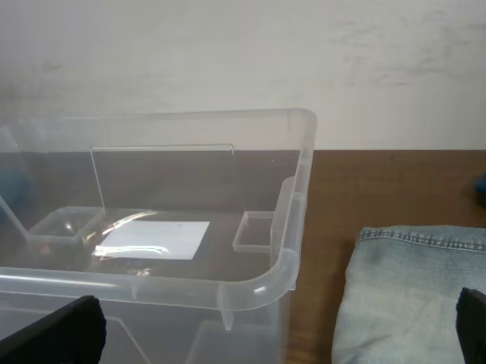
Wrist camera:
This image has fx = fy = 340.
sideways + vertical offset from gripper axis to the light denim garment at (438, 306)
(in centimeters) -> Right 12.9 centimeters / down 11.6 centimeters.
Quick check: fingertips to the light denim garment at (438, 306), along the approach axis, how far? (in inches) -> Approx. 4.9 inches.
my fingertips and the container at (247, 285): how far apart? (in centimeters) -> Approx. 6.2 centimeters.
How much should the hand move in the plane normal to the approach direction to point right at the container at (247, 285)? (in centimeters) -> Left 0.9 centimeters / down 3.3 centimeters.
